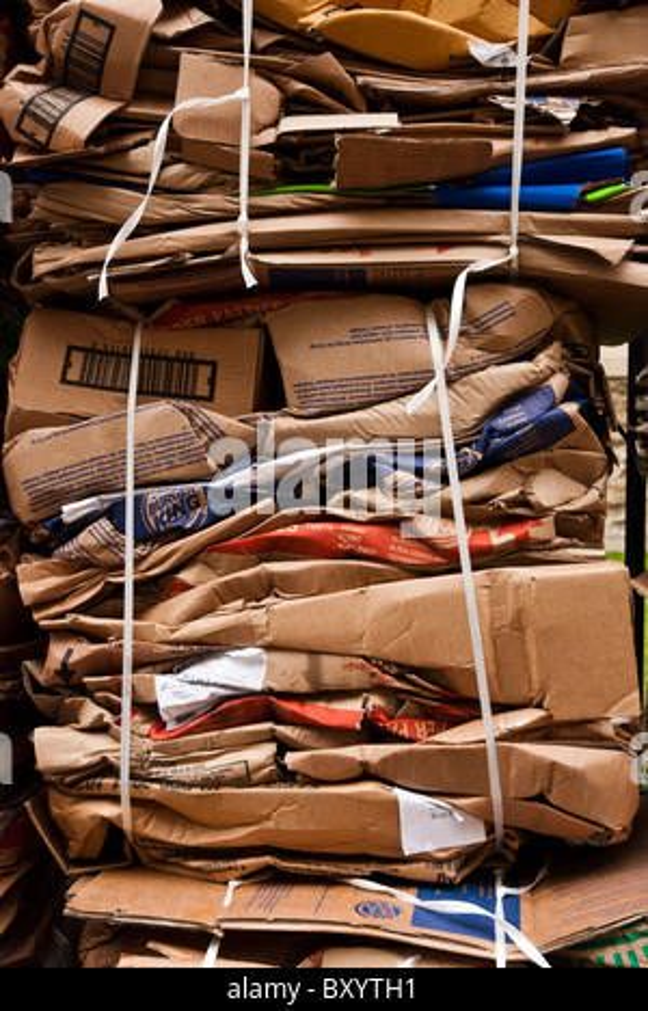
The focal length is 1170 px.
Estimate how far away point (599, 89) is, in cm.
120.1
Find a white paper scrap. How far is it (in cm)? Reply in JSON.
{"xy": [210, 685], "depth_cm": 114.7}
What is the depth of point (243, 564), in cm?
118.3
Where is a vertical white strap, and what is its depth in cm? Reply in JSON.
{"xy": [469, 580], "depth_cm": 111.0}
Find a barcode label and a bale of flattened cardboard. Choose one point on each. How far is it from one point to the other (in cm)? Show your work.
Barcode label: pixel (152, 374), depth ≈ 123.4 cm
Bale of flattened cardboard: pixel (433, 631), depth ≈ 111.9 cm
Difference in the image plane ≈ 38.6 cm
Depth difference = 123.4 − 111.9 = 11.5 cm
Total distance = √(difference in the image plane² + depth difference²) = √(38.6² + 11.5²) = 40.3 cm
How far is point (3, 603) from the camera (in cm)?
125.7
